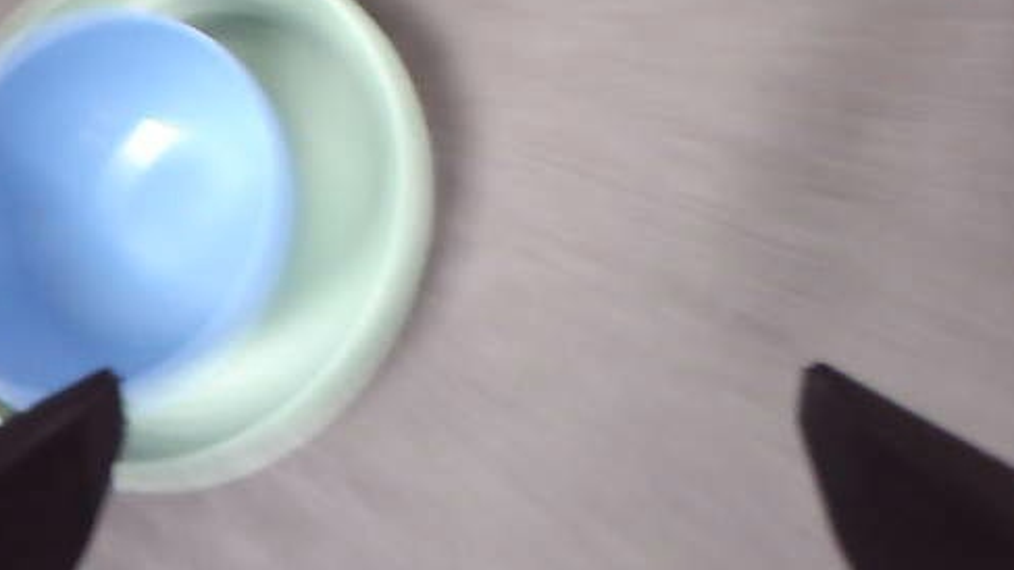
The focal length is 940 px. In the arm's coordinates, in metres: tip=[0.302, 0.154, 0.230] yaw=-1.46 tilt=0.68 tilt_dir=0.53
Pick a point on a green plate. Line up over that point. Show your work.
Green plate: at (352, 177)
Going straight down, the gripper lands at: (650, 405)
Error right in the image: about -0.102 m
Error up in the image: about 0.079 m
Image right, in the arm's axes = (cos(yaw), sin(yaw)) = (cos(-1.46), sin(-1.46)) = (0.111, -0.994)
Image up, in the arm's axes = (-sin(yaw), cos(yaw)) = (0.994, 0.111)
Move = error right * image right + error up * image up = -0.102 * (0.111, -0.994) + 0.079 * (0.994, 0.111) = (0.067, 0.110) m
Target = tip + move = (0.302, 0.154) + (0.067, 0.110) = (0.369, 0.264) m
Distance to move = sqrt(0.067^2 + 0.110^2) = 0.129 m
Lined up already (within 0.02 m)? 0.129 >= 0.02, so no
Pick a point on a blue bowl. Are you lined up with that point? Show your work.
Blue bowl: at (103, 206)
Going straight down, the gripper lands at: (650, 405)
Error right in the image: about -0.198 m
Error up in the image: about 0.070 m
Image right, in the arm's axes = (cos(yaw), sin(yaw)) = (cos(-1.46), sin(-1.46)) = (0.111, -0.994)
Image up, in the arm's axes = (-sin(yaw), cos(yaw)) = (0.994, 0.111)
Move = error right * image right + error up * image up = -0.198 * (0.111, -0.994) + 0.070 * (0.994, 0.111) = (0.048, 0.205) m
Target = tip + move = (0.302, 0.154) + (0.048, 0.205) = (0.350, 0.359) m
Distance to move = sqrt(0.048^2 + 0.205^2) = 0.211 m
Lined up (within 0.02 m)? 0.211 >= 0.02, so no
